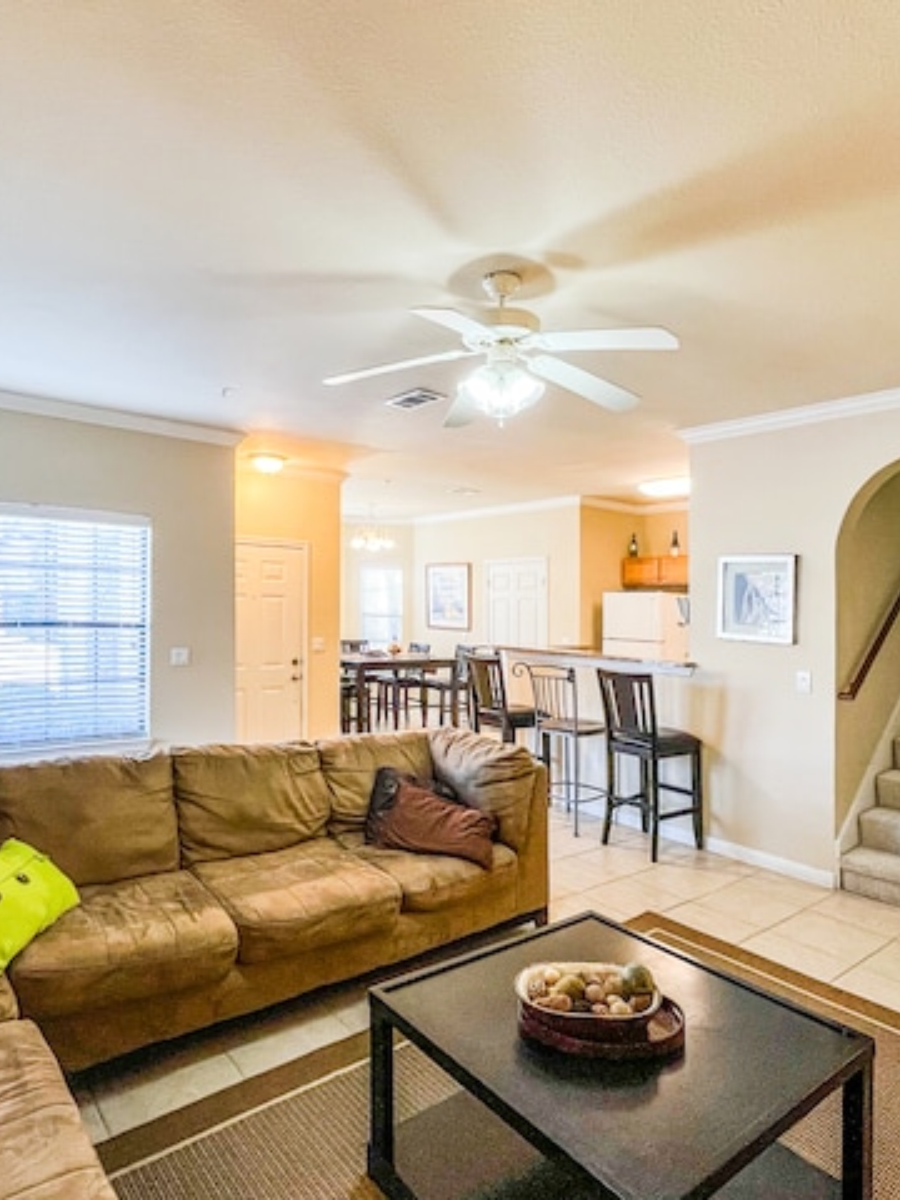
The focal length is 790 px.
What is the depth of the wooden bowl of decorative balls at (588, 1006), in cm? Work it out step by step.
Endpoints: (514, 992), (661, 1004)
Physical size ≈ 35.5 cm
Size in the image = √((661 − 514)² + (1004 − 992)²) = 147 px
Depth = focal length × physical size / size in the image = 790 × 35.5 / 147 = 190.8 cm
